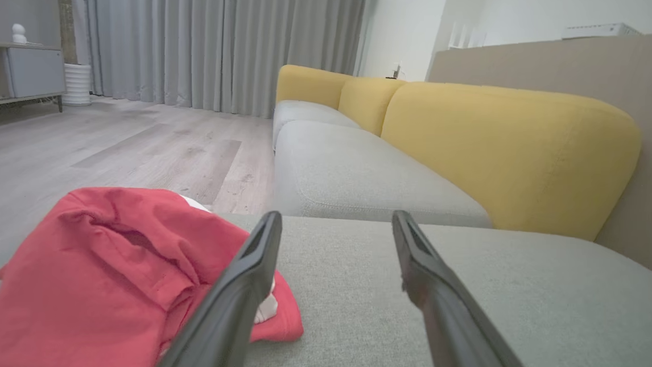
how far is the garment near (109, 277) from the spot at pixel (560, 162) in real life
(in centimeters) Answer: 86.4cm.
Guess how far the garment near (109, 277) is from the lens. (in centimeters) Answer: 17.9cm.
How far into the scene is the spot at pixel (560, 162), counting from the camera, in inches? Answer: 25.5in.
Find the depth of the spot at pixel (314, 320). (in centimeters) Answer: 25.1cm.
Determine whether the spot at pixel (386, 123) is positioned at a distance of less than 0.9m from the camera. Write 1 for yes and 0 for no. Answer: 0
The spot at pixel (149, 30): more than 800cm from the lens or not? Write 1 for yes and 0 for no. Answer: 0
